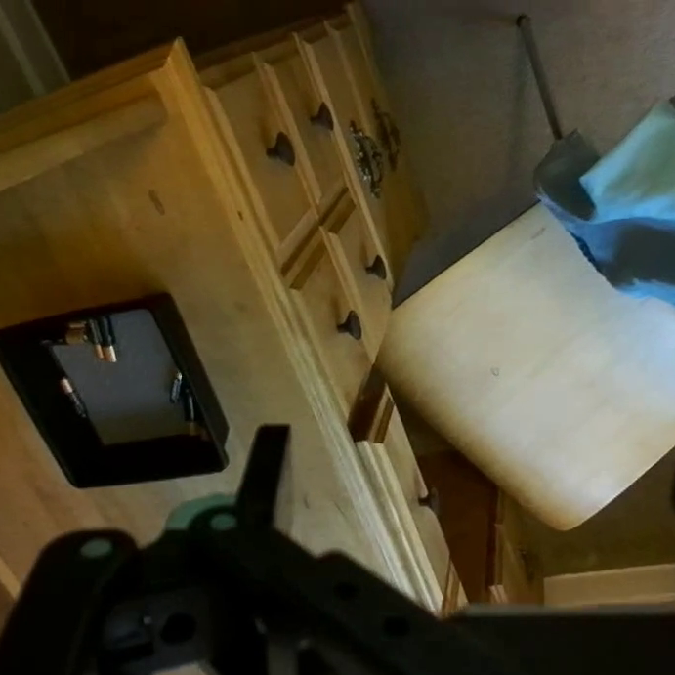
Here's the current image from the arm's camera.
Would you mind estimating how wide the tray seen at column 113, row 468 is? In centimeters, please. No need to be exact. 17 centimeters
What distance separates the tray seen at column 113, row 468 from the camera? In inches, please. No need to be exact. 27 inches
